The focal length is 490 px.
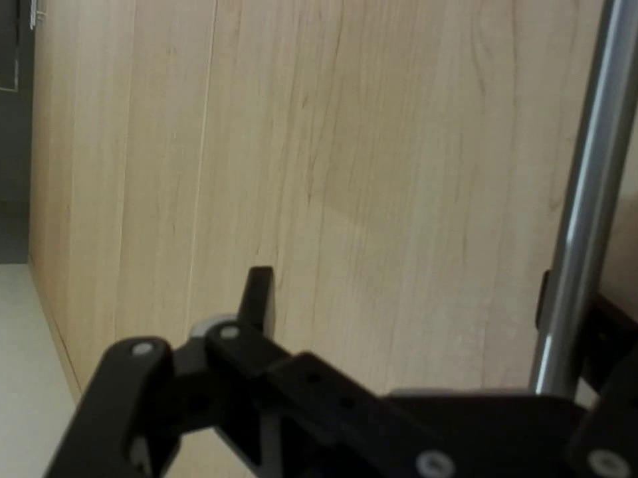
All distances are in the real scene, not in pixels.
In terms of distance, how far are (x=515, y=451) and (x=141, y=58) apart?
0.588 m

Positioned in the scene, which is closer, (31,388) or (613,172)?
(613,172)

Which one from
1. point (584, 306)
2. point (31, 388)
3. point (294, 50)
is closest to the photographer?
point (584, 306)

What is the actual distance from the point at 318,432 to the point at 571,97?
0.457 feet

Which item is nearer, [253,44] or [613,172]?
[613,172]

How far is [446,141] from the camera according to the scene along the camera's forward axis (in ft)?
0.661

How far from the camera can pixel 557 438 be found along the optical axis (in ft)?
0.278

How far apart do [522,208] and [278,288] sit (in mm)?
172

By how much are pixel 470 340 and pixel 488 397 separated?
0.319 ft

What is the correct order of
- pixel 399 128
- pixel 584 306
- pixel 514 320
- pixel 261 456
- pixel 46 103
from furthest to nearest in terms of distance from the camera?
pixel 46 103 > pixel 399 128 > pixel 514 320 > pixel 584 306 > pixel 261 456

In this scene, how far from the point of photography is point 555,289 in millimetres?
130

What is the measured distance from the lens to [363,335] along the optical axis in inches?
9.51

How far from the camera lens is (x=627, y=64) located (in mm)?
116

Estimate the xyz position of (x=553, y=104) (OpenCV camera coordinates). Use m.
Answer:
(0.079, -0.046, 0.165)

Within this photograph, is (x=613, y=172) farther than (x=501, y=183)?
No

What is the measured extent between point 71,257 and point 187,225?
63.4 centimetres

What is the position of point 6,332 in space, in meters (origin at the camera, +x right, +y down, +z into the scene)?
(-0.777, 0.233, 1.212)

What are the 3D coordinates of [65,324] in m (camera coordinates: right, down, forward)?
(-0.527, 0.179, 1.012)

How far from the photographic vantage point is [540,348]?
13.3cm

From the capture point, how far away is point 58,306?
1.106 metres

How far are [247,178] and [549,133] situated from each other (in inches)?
8.71

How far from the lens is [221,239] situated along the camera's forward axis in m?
0.380

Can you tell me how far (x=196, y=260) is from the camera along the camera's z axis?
16.53 inches
